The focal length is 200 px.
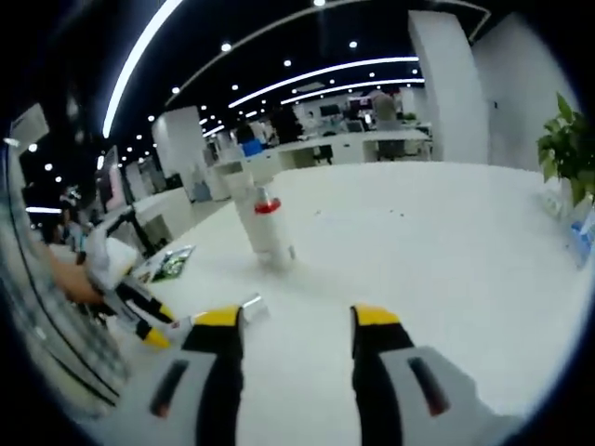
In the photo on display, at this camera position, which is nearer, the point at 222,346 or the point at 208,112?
the point at 222,346

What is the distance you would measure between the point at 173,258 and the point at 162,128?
4865mm

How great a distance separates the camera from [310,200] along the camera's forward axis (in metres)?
0.634

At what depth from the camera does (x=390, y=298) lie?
23.4 cm

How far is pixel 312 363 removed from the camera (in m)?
0.180

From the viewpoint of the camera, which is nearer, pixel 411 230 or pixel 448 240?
pixel 448 240

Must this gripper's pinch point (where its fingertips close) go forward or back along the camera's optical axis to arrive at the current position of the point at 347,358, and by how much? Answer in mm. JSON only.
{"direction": "forward", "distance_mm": 49}

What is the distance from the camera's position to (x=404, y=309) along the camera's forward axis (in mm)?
210

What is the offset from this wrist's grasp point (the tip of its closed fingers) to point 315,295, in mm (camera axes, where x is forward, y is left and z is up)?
(151, -15, -57)

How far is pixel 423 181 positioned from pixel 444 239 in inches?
13.89

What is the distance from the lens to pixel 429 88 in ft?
5.425

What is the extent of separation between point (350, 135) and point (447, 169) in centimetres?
252.4

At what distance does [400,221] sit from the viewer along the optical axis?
0.395 m

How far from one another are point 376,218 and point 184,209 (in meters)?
2.079

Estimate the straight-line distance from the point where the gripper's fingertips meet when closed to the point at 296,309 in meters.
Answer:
0.153

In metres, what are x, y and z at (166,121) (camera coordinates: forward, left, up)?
(3.400, 3.129, 2.395)

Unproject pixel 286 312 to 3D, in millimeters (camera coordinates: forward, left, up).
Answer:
(261, 16, -132)

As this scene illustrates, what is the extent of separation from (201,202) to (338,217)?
4.309 metres

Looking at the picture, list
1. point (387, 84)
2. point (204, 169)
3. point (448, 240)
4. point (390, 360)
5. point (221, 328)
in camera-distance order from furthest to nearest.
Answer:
point (387, 84), point (204, 169), point (448, 240), point (221, 328), point (390, 360)

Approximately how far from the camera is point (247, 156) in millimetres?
2995

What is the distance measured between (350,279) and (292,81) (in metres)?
5.615

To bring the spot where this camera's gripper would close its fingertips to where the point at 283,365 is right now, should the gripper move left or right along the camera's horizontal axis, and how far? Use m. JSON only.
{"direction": "left", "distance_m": 0.029}

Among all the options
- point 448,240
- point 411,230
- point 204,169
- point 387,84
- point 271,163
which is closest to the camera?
point 448,240

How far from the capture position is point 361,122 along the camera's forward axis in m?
3.504

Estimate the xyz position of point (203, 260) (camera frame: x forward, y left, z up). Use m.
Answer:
(0.445, 0.241, -0.099)

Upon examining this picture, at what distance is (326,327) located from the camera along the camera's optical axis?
0.732ft
